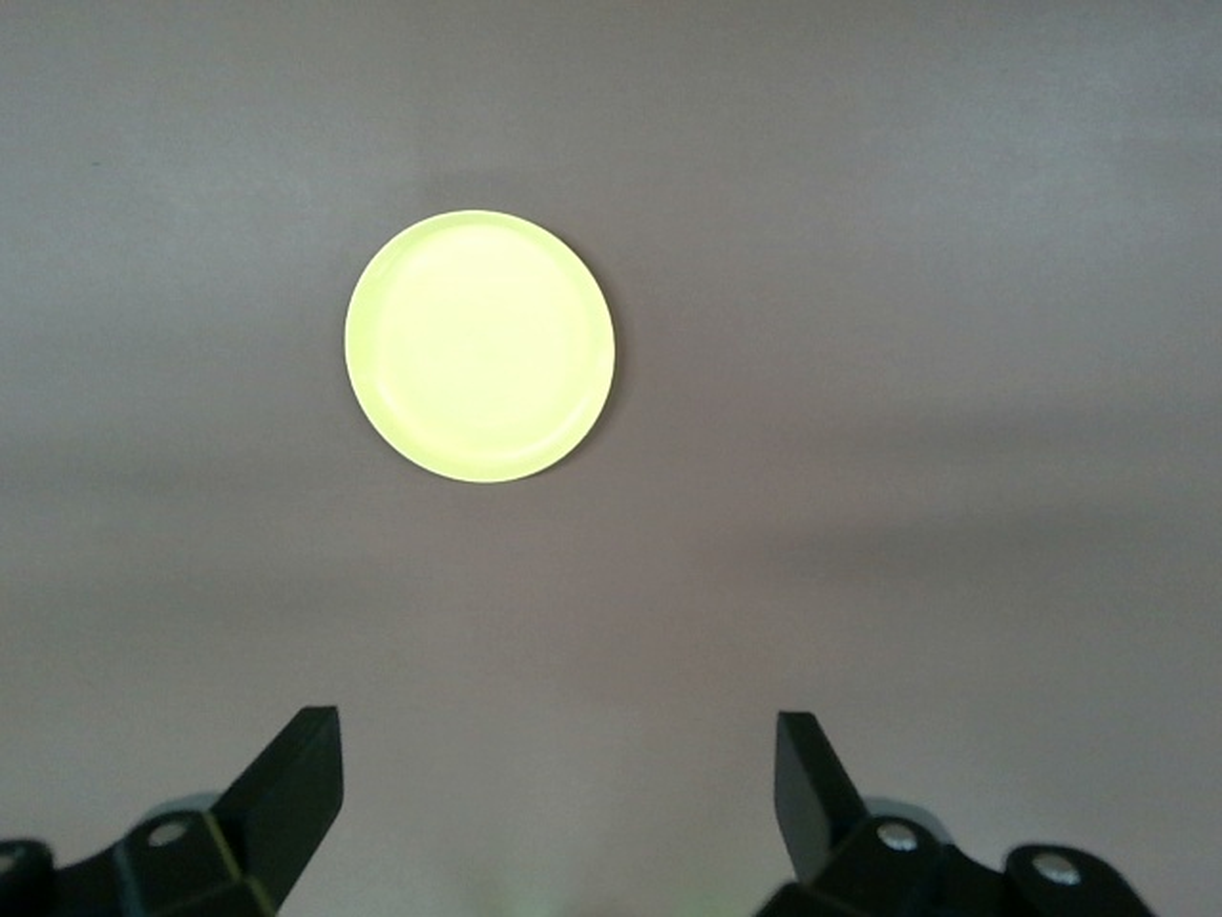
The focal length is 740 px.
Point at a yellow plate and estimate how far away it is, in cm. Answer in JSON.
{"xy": [478, 335], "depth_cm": 51.2}
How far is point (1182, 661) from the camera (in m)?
0.56
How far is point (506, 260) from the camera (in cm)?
50.0
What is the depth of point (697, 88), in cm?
47.7
